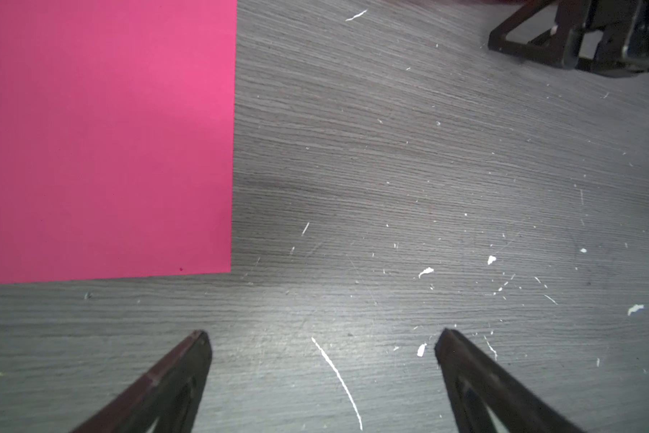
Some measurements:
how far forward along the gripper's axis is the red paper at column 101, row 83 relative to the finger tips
About 102 mm, forward only.
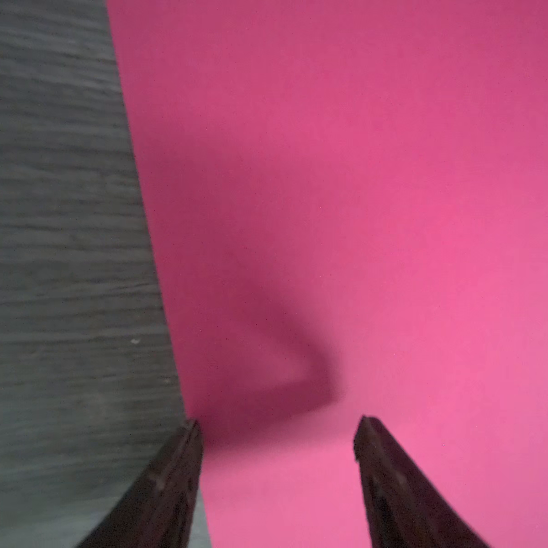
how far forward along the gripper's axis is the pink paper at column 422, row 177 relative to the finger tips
About 39 mm, forward only.
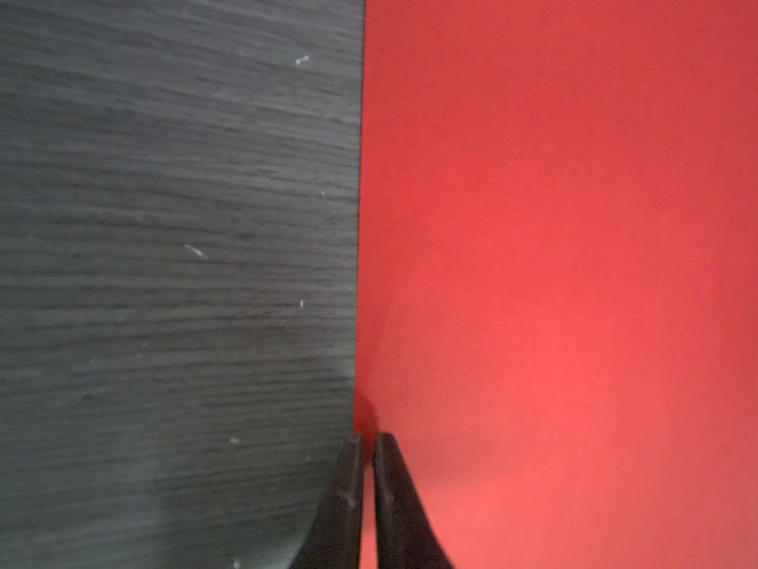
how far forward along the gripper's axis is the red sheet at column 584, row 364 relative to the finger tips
About 20 mm, forward only.
